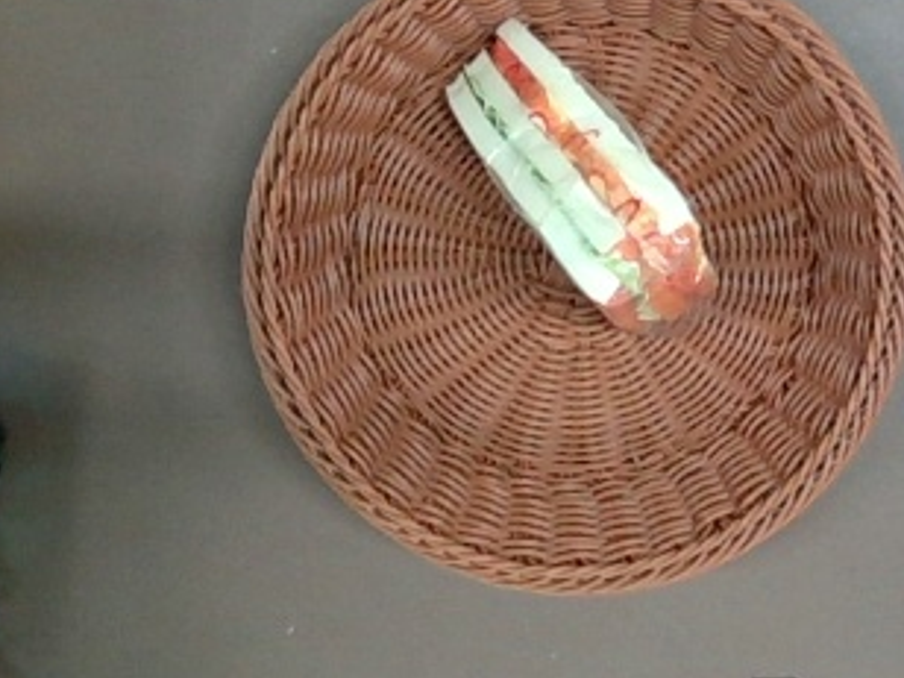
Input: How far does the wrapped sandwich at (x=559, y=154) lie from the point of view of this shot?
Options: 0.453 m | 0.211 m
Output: 0.453 m
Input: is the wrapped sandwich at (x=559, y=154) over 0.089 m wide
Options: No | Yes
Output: No
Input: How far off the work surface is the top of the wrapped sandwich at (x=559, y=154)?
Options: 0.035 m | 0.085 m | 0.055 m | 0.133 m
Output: 0.133 m
